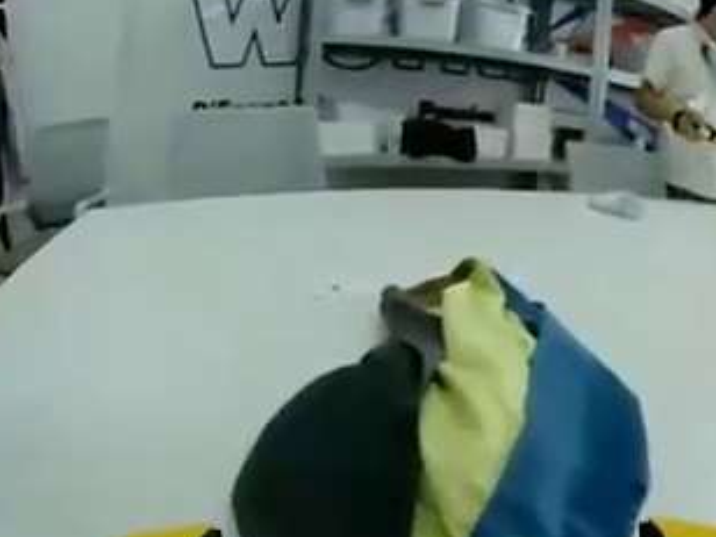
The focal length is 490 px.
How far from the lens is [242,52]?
242.8 centimetres

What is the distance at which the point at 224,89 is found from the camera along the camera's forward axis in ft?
8.089

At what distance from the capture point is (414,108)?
9.013ft

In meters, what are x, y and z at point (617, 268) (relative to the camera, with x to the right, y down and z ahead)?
(0.377, -0.005, 0.653)

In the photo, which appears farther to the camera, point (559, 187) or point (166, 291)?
point (559, 187)

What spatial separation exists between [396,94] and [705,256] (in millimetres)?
2229

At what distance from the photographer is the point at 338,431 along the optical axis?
288mm

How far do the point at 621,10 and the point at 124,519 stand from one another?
11.268 ft

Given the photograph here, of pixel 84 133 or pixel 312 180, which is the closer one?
pixel 312 180

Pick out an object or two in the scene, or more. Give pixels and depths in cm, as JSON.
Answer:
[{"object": "garment", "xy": [449, 454], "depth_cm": 24.7}, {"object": "white table", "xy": [101, 361], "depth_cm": 39.9}]

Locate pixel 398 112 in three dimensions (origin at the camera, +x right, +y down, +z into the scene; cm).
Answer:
(21.2, -89.3, 273.2)

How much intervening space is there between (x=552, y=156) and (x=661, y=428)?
2.442 metres

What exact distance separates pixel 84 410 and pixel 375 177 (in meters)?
2.384

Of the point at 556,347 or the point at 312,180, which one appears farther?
the point at 312,180

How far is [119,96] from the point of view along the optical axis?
2299mm

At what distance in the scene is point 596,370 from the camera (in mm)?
364

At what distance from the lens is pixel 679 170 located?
1369 mm

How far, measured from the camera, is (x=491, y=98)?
2.836m
